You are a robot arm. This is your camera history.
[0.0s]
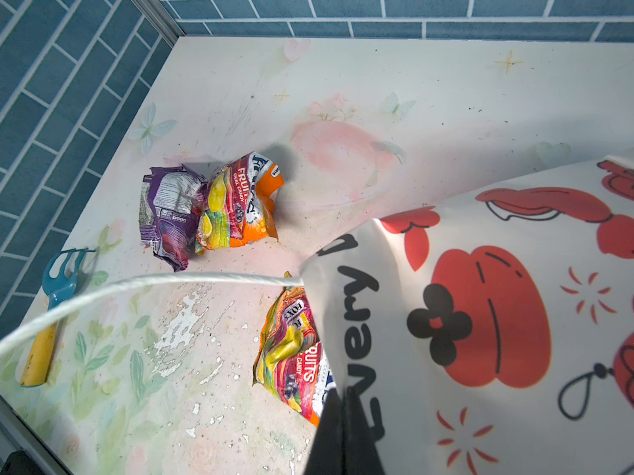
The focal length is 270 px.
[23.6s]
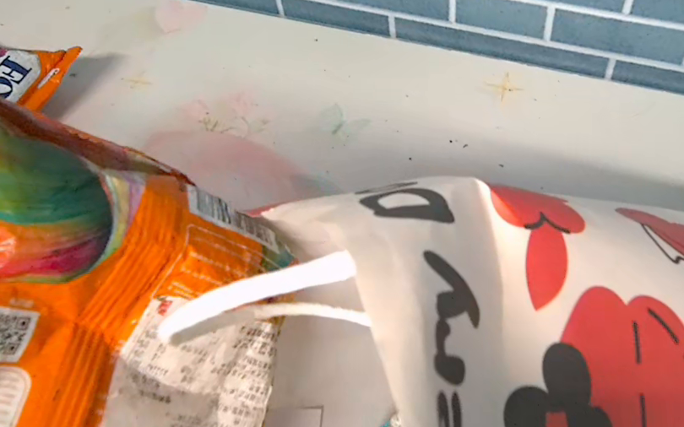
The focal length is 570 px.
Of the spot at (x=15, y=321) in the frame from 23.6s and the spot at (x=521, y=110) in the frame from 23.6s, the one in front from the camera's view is the spot at (x=15, y=321) in the frame from 23.6s.
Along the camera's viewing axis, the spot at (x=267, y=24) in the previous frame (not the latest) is 21.3 inches out.
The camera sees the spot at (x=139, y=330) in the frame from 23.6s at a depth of 6.4 inches.
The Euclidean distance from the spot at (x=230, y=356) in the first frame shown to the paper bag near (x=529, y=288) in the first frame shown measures 13.3 inches.
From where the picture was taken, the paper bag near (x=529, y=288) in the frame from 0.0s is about 4.0 inches away.
